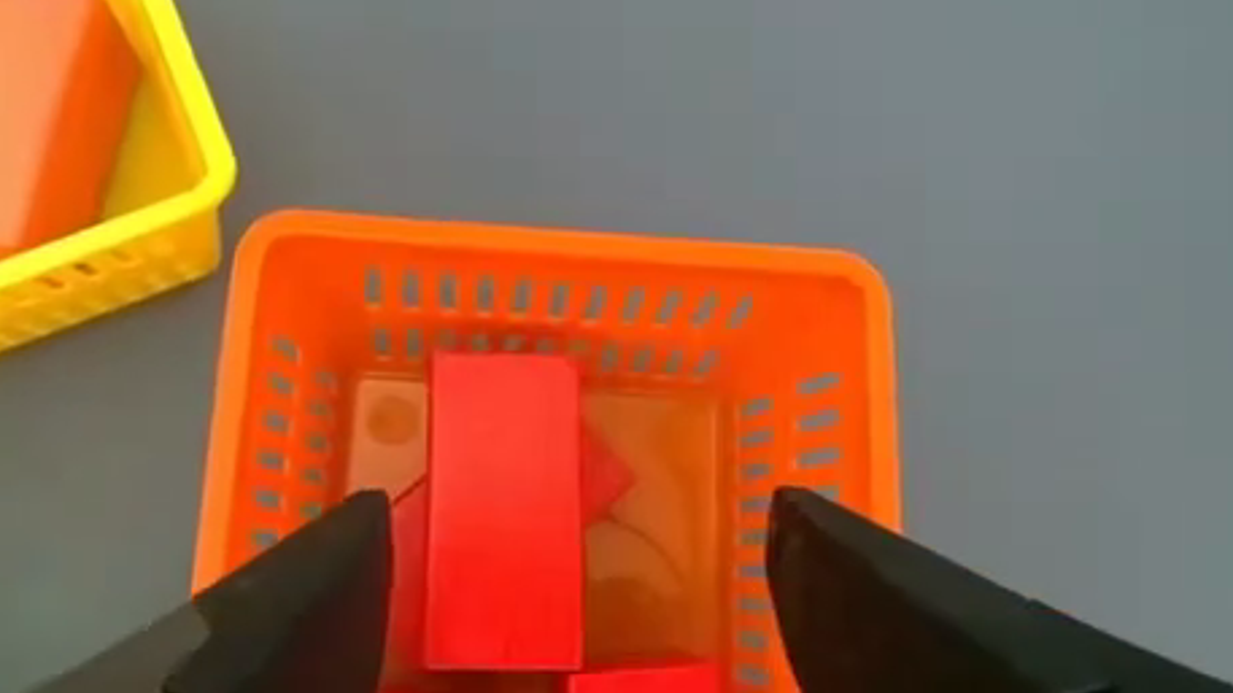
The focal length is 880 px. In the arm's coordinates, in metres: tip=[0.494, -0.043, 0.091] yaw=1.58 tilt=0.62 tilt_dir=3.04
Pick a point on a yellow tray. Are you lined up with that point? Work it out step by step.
Yellow tray: at (174, 208)
Where the gripper would land if lowered straight down: (531, 574)
Offset right in the image ≈ -0.066 m
Offset up in the image ≈ 0.065 m
Image right, in the arm's axes = (cos(yaw), sin(yaw)) = (cos(1.58), sin(1.58)) = (-0.009, 1.000)
Image up, in the arm's axes = (-sin(yaw), cos(yaw)) = (-1.000, -0.009)
Move = offset right × image right + offset up × image up = -0.066 × (-0.009, 1.000) + 0.065 × (-1.000, -0.009) = (-0.064, -0.067) m
Target = tip + move = (0.494, -0.043) + (-0.064, -0.067) = (0.430, -0.110) m
Distance to move = √((-0.064)² + (-0.067)²) = 0.093 m
Lined up (within 0.02 m)? 0.093 ≥ 0.02, so no
